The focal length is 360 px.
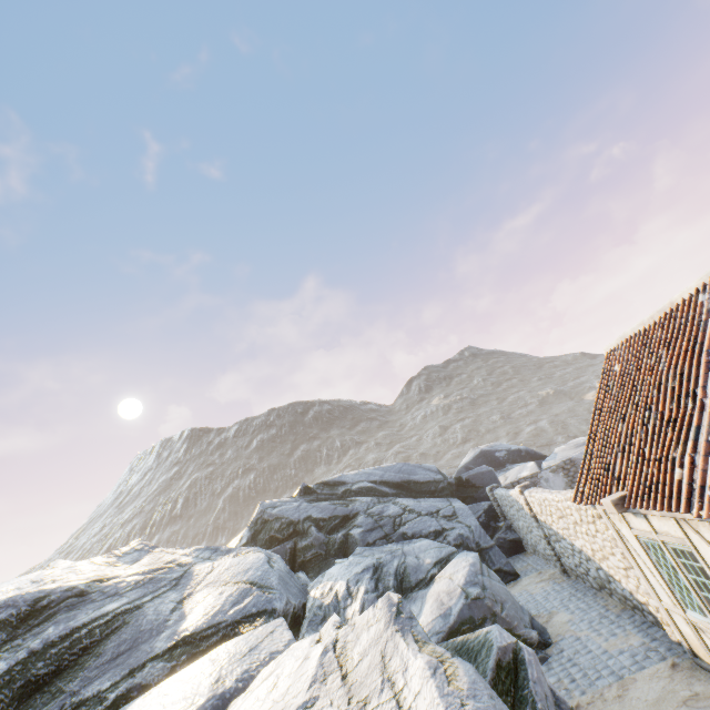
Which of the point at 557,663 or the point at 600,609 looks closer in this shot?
the point at 557,663

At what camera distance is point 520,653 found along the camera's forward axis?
4723 mm

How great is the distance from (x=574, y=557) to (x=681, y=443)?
8.05m

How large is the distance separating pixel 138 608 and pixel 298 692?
28.0ft

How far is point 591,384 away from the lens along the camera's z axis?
72312 millimetres

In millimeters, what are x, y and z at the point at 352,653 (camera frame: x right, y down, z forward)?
(-35, 3767, 4473)

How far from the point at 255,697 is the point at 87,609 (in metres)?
8.22

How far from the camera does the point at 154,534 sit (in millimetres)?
78500

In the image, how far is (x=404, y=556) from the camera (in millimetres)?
12617

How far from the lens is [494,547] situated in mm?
15242

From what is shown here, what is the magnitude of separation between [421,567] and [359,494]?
30.8 ft

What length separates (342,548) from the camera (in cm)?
1655

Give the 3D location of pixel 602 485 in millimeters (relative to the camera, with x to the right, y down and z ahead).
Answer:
(5293, 2783, 7578)

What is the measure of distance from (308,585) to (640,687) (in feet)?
31.2

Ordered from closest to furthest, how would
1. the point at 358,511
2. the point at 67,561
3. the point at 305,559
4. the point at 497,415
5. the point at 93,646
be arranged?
the point at 93,646, the point at 67,561, the point at 305,559, the point at 358,511, the point at 497,415

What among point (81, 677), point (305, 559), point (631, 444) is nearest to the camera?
point (631, 444)

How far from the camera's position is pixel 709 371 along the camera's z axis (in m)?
5.60

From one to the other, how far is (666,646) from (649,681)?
3.81 feet

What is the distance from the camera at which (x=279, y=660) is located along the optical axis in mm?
5359

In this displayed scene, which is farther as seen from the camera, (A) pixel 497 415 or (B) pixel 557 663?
(A) pixel 497 415

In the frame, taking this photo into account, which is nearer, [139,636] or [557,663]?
[557,663]

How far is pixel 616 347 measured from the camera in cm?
923

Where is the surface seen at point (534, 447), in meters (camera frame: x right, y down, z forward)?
(25.23, 13.05, 50.00)
